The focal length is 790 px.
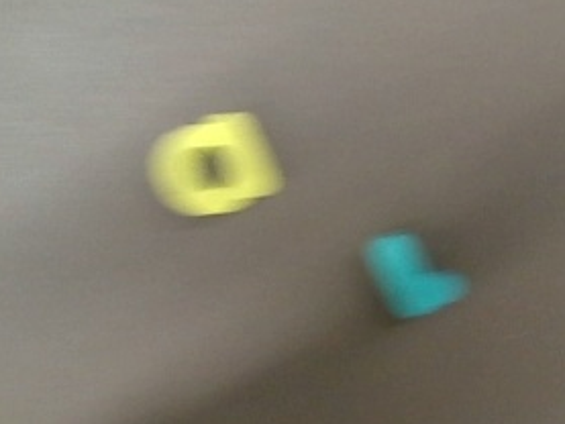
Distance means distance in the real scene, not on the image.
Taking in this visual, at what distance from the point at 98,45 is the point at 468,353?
139 mm

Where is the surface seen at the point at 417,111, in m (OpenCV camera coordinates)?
(0.039, -0.029, 0.230)

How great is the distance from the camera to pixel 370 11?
22.6 centimetres

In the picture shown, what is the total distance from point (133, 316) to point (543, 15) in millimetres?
148

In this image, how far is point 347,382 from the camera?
23.5cm

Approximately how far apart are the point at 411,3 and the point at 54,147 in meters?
0.107

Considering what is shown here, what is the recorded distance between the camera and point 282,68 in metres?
0.224

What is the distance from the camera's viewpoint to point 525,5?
0.232 meters

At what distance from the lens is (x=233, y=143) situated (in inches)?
8.57

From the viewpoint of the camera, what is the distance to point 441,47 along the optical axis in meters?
0.229

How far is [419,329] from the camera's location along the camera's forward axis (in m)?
0.236

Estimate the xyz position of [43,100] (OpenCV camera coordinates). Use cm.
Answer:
(-6.3, -2.9, 21.8)

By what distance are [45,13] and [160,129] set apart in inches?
1.63

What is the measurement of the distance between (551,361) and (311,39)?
0.405 feet

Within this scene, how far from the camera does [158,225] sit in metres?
0.224

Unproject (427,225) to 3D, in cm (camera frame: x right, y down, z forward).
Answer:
(4.3, 0.4, 23.3)

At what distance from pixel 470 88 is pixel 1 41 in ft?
0.425

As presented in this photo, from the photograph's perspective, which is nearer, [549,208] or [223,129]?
[223,129]

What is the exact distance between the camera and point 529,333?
0.240 meters

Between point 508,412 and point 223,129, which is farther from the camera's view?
point 508,412
